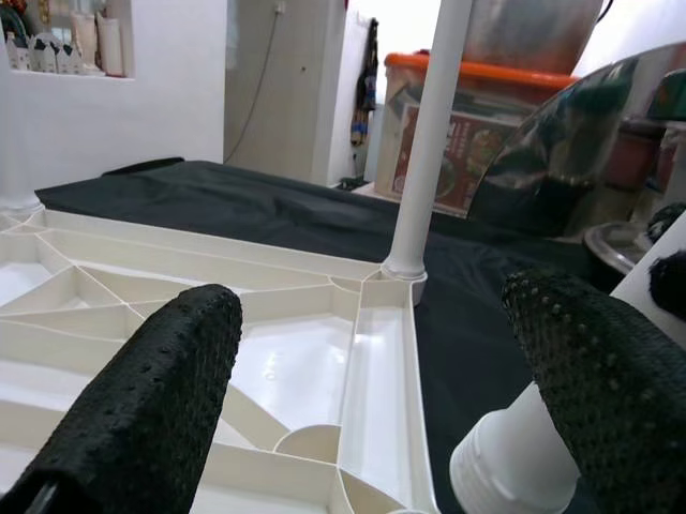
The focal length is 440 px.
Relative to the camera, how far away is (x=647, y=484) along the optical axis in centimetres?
6.1

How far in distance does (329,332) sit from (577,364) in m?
0.296

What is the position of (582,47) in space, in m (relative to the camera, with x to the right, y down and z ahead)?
(0.392, -0.352, 0.722)

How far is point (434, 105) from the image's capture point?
1.254 feet

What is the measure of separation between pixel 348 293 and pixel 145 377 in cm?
32.2

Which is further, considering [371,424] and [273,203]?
[273,203]

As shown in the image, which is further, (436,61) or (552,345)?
(436,61)

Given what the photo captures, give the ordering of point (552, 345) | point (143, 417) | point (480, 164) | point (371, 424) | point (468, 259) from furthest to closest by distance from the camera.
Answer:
1. point (480, 164)
2. point (468, 259)
3. point (371, 424)
4. point (552, 345)
5. point (143, 417)

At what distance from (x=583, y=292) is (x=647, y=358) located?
1.8 centimetres

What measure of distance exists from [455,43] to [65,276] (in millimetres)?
366

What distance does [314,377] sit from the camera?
307 mm

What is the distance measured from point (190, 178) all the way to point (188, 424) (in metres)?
0.783

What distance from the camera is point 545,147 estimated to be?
72.5cm

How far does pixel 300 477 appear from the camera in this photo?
199 mm

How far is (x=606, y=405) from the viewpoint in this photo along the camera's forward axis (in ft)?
0.224

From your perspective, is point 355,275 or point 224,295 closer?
point 224,295

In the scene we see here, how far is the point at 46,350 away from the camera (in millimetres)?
270

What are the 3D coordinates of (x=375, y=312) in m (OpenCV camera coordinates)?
(0.026, 0.051, 0.410)

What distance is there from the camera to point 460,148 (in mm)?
780

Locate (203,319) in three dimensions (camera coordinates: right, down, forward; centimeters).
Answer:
(-2.6, 1.1, 7.9)

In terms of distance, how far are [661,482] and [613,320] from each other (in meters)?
0.024

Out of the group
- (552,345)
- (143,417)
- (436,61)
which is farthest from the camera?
(436,61)

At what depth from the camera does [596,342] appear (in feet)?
0.231
